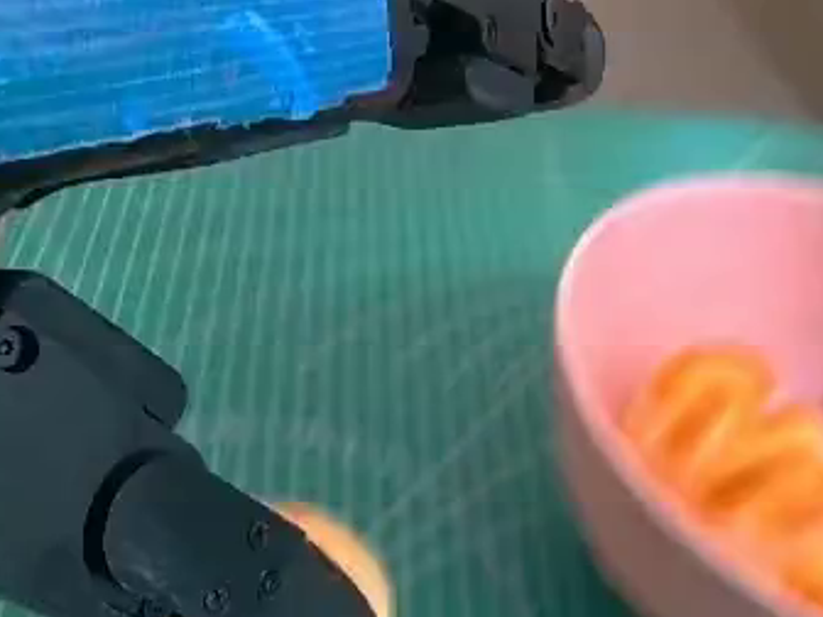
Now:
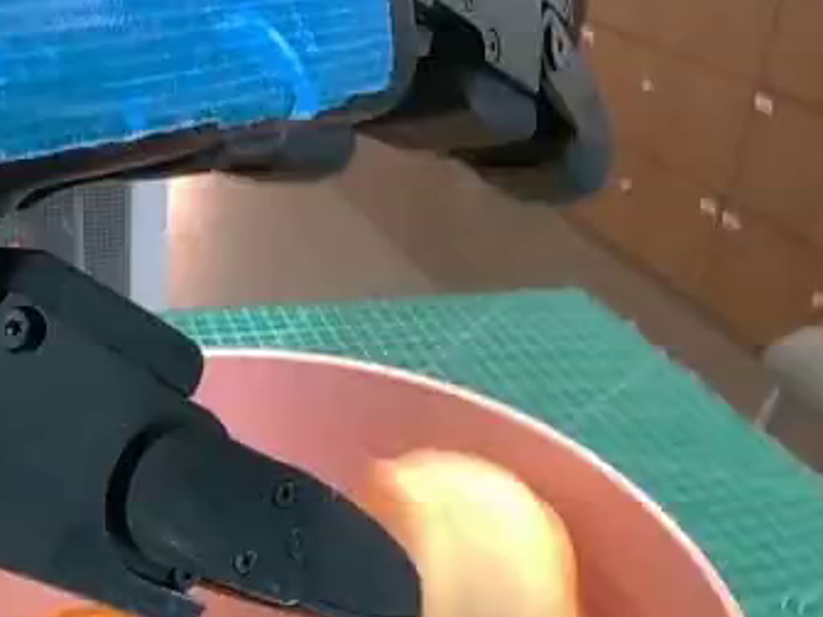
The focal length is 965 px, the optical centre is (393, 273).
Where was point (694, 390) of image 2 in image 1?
out of view
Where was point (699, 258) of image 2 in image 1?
out of view
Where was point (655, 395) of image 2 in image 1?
out of view
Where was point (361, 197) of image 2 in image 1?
out of view
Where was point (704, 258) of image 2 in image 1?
out of view
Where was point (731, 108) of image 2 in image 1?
out of view
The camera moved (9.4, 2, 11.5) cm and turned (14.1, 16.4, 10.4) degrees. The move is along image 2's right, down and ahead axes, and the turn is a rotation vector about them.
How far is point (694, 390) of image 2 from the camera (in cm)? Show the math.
Match in image 1: out of view, so can't triangulate
Estimated depth ≈ 47.9 cm
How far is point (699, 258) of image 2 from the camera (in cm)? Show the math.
Match in image 1: out of view, so can't triangulate
Estimated depth ≈ 216.4 cm
